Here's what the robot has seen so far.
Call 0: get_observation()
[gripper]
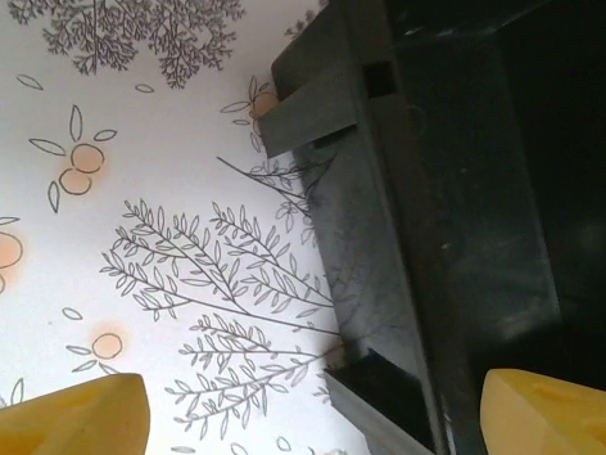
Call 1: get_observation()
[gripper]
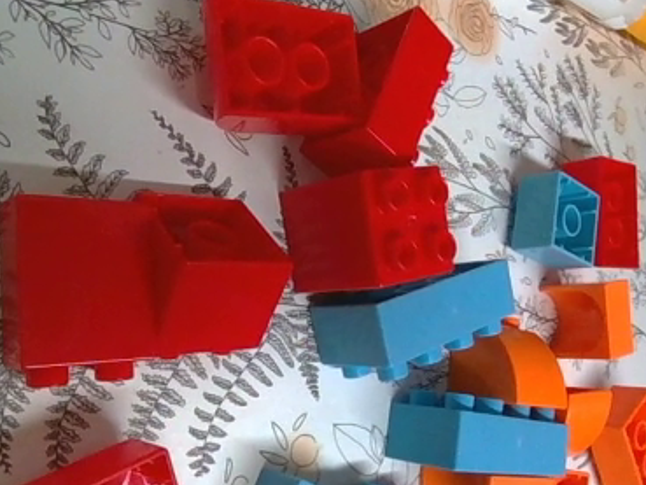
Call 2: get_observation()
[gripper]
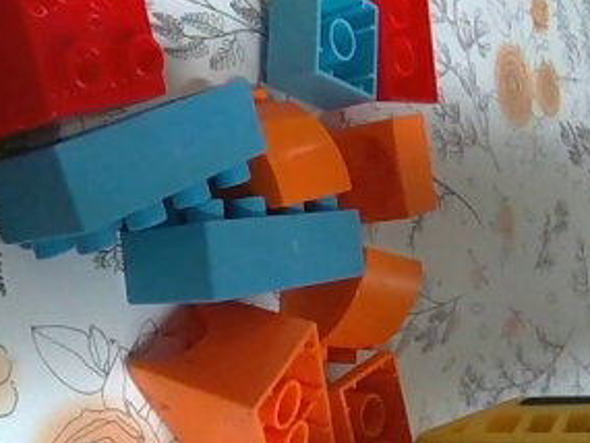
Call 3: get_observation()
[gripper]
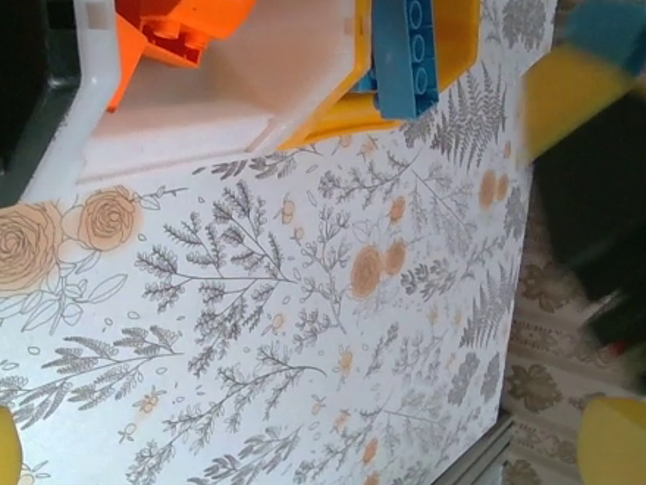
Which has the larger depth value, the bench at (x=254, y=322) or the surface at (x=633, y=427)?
The bench at (x=254, y=322) sits farther back.
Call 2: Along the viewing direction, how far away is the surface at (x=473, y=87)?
The camera is 37.3 centimeters from the surface at (x=473, y=87).
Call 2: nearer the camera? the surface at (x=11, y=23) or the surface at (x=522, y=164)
The surface at (x=11, y=23), it seems.
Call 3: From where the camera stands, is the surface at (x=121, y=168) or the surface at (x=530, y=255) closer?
The surface at (x=121, y=168), by the look of it.
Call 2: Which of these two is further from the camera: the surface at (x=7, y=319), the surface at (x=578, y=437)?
My answer is the surface at (x=578, y=437).
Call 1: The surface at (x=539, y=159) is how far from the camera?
Roughly 30.4 centimeters from the viewpoint.
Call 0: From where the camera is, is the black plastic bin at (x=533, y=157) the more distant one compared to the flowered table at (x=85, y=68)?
Yes
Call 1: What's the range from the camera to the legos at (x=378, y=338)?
Approximately 19.2 centimeters.
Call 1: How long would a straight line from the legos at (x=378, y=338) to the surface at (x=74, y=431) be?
Around 8.4 centimeters, point to point.
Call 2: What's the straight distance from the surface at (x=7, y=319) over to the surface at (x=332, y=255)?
Somewhere around 9.0 centimeters.
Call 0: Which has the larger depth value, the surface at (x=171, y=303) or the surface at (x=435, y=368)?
It's the surface at (x=171, y=303).
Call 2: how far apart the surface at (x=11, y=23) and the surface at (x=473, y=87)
My estimate is 26.0 centimeters.
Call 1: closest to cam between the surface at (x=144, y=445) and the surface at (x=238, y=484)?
That would be the surface at (x=144, y=445).
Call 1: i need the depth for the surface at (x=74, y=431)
16.5 centimeters or so.
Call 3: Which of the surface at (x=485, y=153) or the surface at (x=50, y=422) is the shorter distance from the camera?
The nearer one is the surface at (x=50, y=422).
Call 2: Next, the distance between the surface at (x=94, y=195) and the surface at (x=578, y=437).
They're about 16.1 centimeters apart.
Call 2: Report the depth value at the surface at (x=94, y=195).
Approximately 16.2 centimeters.
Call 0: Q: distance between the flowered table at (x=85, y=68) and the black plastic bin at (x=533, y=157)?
About 16.5 centimeters apart.
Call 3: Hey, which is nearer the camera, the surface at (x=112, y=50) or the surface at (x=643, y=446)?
The surface at (x=643, y=446) is the nearer one.
